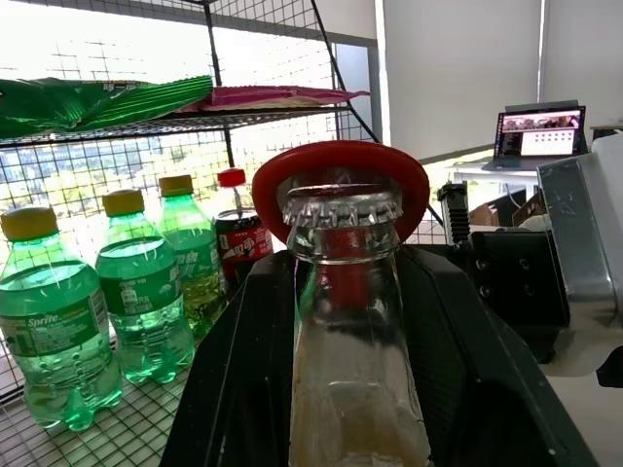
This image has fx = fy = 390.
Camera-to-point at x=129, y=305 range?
300 mm.

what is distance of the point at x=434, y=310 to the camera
73 mm.

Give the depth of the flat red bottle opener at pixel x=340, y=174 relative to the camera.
94 mm.

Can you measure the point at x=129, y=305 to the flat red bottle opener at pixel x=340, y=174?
264 mm.

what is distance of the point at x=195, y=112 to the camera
233 mm.

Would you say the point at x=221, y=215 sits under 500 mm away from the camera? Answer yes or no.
Yes.

